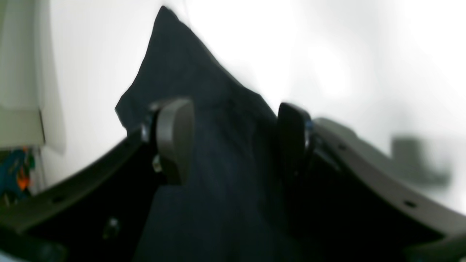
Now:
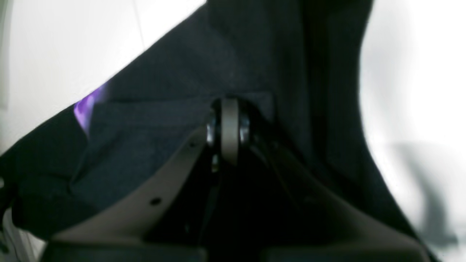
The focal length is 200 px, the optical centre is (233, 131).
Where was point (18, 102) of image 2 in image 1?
[86, 146]
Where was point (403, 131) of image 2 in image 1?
out of view
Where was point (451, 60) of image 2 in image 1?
out of view
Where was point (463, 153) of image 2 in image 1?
out of view
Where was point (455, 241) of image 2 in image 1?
out of view
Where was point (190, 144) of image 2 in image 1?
on the gripper
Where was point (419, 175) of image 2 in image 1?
out of view
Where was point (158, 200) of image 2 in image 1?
on the gripper
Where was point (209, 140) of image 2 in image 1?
on the gripper
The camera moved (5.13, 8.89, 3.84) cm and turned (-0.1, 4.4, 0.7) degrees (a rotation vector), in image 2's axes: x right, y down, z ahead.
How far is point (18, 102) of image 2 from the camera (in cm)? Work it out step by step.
In image 1: (86, 146)
Lens distortion: too large to triangulate
Depth by eye ≈ 35.6 cm
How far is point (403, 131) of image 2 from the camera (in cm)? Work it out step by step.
In image 1: out of view, so can't triangulate
Depth by eye ≈ 8.7 cm
